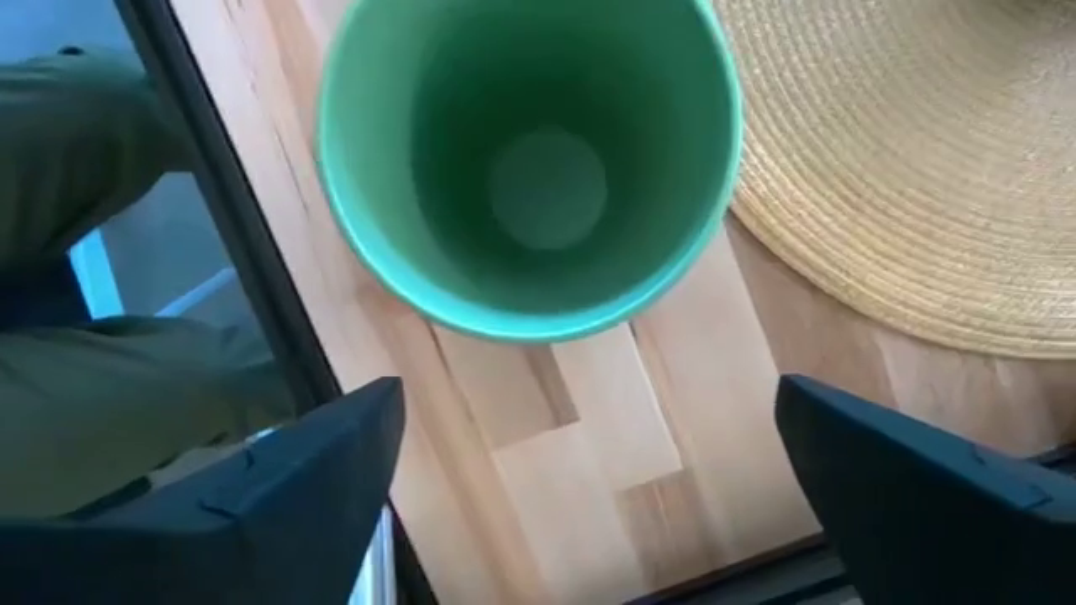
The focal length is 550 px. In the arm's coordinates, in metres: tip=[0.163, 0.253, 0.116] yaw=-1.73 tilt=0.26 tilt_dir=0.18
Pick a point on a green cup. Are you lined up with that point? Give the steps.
Green cup: pixel (530, 160)
Spot straight below the gripper: (599, 312)
Gap right in the picture ≈ -0.031 m
Gap up in the picture ≈ 0.065 m
Picture right, in the arm's axes = (cos(yaw), sin(yaw)) = (cos(-1.73), sin(-1.73)) = (-0.159, -0.987)
Picture up, in the arm's axes = (-sin(yaw), cos(yaw)) = (0.987, -0.159)
Move = gap right × picture right + gap up × picture up = -0.031 × (-0.159, -0.987) + 0.065 × (0.987, -0.159) = (0.069, 0.020) m
Goal = tip + move = (0.163, 0.253) + (0.069, 0.020) = (0.232, 0.273) m
Distance to move = √(0.069² + 0.020²) = 0.072 m
Lined up (within 0.02 m)? 0.072 ≥ 0.02, so no
